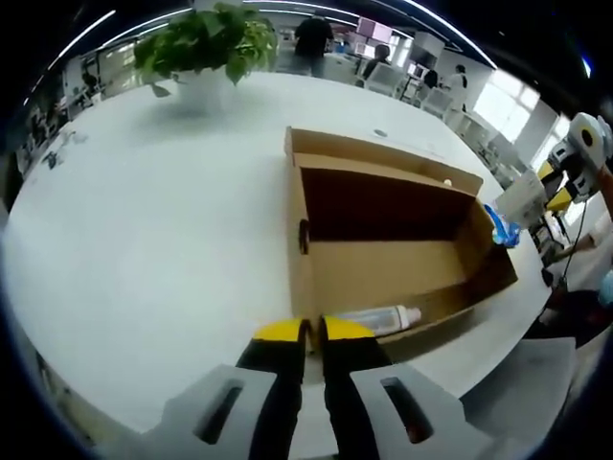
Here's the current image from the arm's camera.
(1) Determine whether pixel (351, 210) or pixel (360, 91) is closer to the camera.
Solution: Pixel (351, 210) is closer to the camera.
(2) What depth would a depth sensor at the camera report for pixel (300, 142) (millimeters)?
Solution: It's roughly 310 millimetres from the lens.
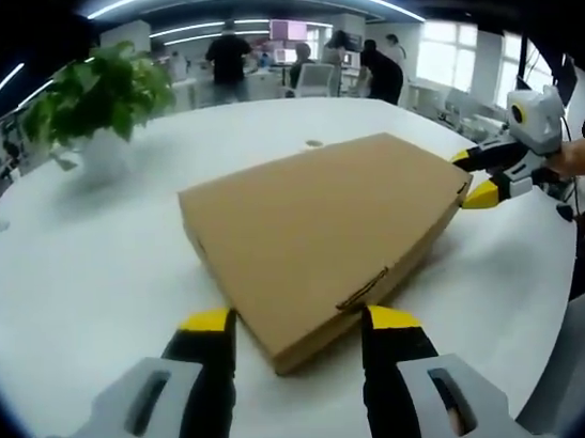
(3) Determine whether pixel (354, 119) or pixel (230, 241) is closer to the camera.
Solution: Pixel (230, 241) is closer to the camera.
(4) What depth would a depth sensor at the camera report for pixel (306, 118) (millimeters)?
Solution: It's roughly 670 millimetres from the lens.
